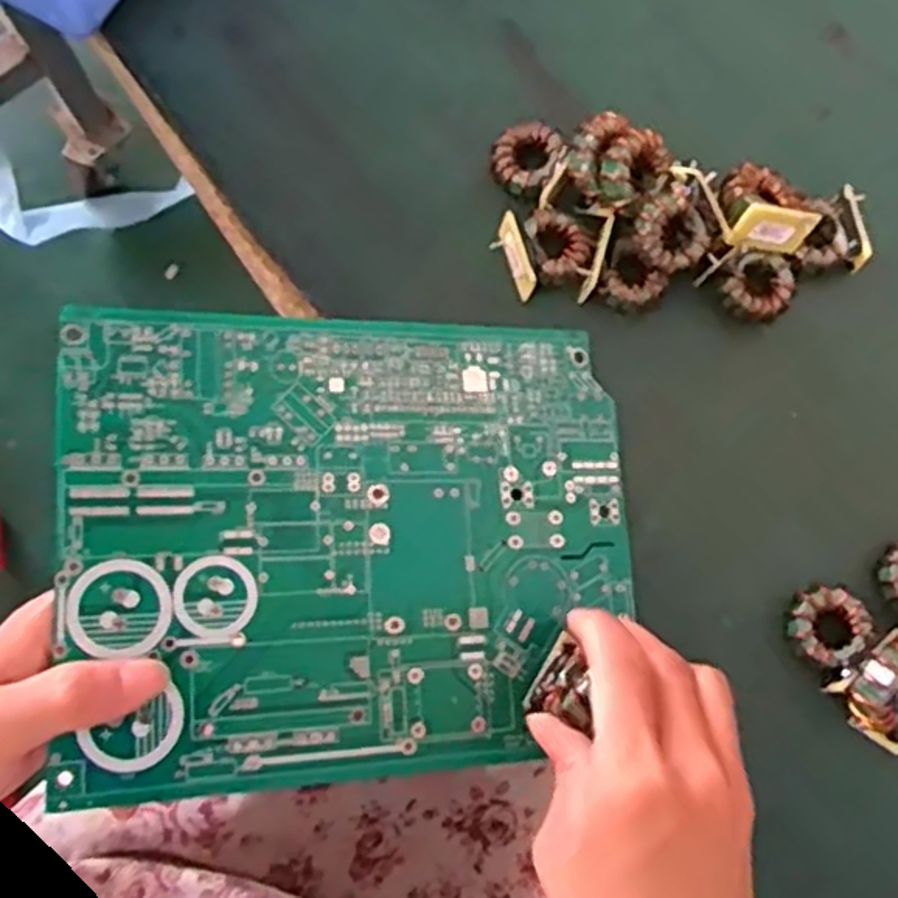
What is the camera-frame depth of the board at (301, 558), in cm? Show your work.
Edges: (55, 558), (632, 558)
Real size parallel to the image plane ≈ 22.5 cm
Apparent size = 632 − 55 = 577 px
Focal length ≈ 910 px
Depth = focal length × real size / apparent size = 910 × 22.5 / 577 = 35.5 cm
